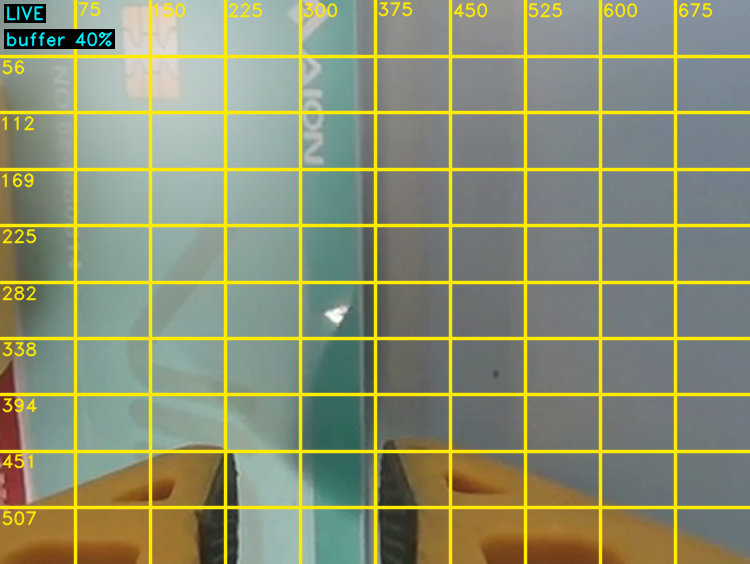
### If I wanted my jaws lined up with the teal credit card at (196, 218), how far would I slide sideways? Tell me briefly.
Something like 1.4 cm to the left.

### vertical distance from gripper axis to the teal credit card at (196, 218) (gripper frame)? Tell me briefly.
Moving 2.1 cm up aligns it.

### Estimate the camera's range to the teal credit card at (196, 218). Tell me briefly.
10.4 cm or so.

